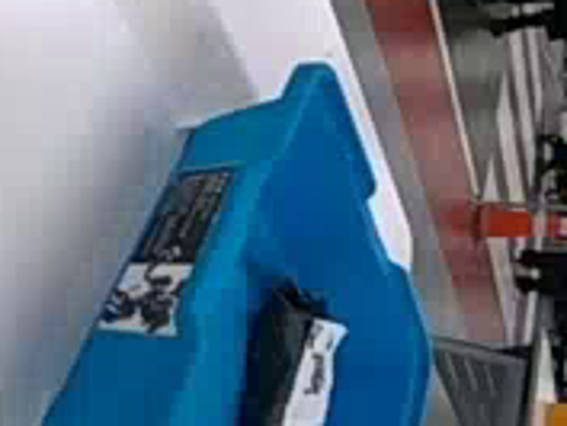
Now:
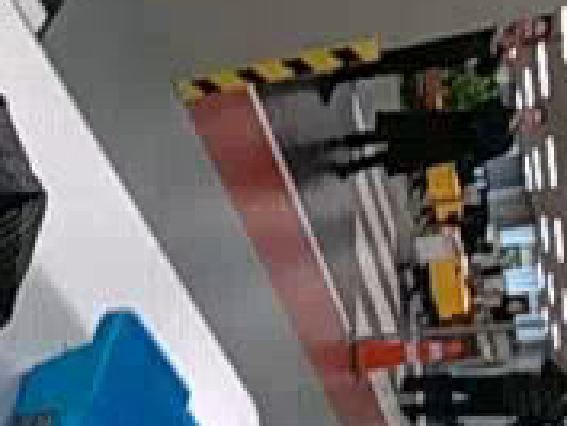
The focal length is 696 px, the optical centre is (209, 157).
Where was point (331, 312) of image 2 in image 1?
[462, 172]
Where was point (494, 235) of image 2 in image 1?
out of view
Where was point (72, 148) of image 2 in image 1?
out of view
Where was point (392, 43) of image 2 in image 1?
out of view
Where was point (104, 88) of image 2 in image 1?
out of view
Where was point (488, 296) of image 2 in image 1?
out of view
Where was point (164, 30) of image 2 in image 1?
out of view
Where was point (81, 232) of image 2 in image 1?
out of view
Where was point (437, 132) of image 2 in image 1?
out of view
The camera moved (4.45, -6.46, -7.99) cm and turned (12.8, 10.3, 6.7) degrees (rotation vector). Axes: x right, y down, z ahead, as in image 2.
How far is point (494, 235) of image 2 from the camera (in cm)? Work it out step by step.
Match in image 1: out of view, so can't triangulate
Depth by eye ≈ 894.7 cm
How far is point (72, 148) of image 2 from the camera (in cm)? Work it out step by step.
Match in image 1: out of view, so can't triangulate
Depth by eye ≈ 54.2 cm
